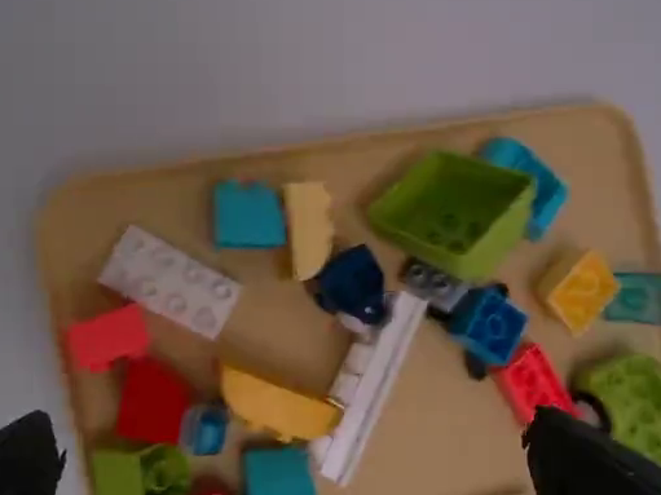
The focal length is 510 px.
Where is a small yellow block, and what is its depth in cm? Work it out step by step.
Position in the image: (578, 290)
Edges: (551, 261), (601, 311)
Size in pixels = sqrt((601 - 551)^2 + (311 - 261)^2) = 71 px
True size ≈ 4.2 cm
Depth = focal length * true size / size in pixels = 510 * 4.2 / 71 = 30.2 cm
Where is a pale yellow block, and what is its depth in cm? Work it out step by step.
Position in the image: (308, 228)
Edges: (304, 181), (317, 272)
Size in pixels = sqrt((317 - 304)^2 + (272 - 181)^2) = 92 px
True size ≈ 4.6 cm
Depth = focal length * true size / size in pixels = 510 * 4.6 / 92 = 25.5 cm
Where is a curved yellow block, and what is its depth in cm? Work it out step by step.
Position in the image: (280, 406)
Edges: (220, 389), (334, 428)
Size in pixels = sqrt((334 - 220)^2 + (428 - 389)^2) = 120 px
True size ≈ 5.9 cm
Depth = focal length * true size / size in pixels = 510 * 5.9 / 120 = 25.1 cm
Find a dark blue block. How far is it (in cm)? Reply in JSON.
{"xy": [353, 286], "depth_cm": 25.5}
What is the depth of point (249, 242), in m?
0.245
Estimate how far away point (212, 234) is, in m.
0.267
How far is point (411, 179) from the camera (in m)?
0.285
